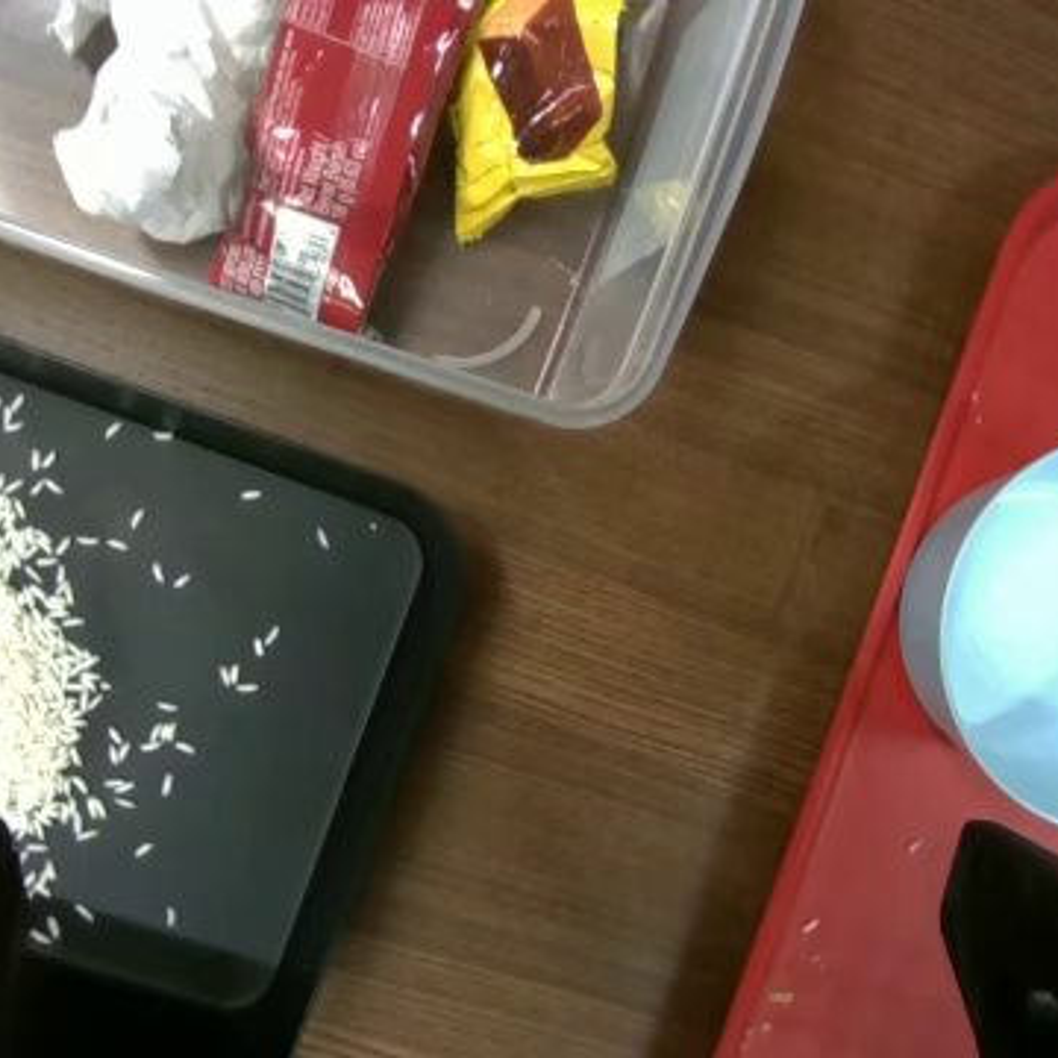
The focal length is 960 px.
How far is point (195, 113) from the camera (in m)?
0.243
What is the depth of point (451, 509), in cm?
30.4
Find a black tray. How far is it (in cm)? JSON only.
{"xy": [201, 985], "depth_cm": 29.6}
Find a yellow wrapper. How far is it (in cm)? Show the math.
Pixel: (533, 113)
Endpoints: (454, 120), (609, 120)
Apparent size = 609 - 454 = 155 px
Real size: about 4.5 cm
Distance = focal length * real size / apparent size = 960 * 4.5 / 155 = 27.9 cm
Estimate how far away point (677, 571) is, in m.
0.313
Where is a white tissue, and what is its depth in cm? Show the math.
Pixel: (154, 151)
Endpoints: (94, 94), (244, 125)
Apparent size = sqrt((244 - 94)^2 + (125 - 94)^2) = 153 px
Real size: about 3.8 cm
Distance = focal length * real size / apparent size = 960 * 3.8 / 153 = 23.8 cm
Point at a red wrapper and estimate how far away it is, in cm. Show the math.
Pixel: (362, 72)
Endpoints: (257, 114), (421, 168)
Apparent size = sqrt((421 - 257)^2 + (168 - 114)^2) = 173 px
Real size: about 4.6 cm
Distance = focal length * real size / apparent size = 960 * 4.6 / 173 = 25.5 cm
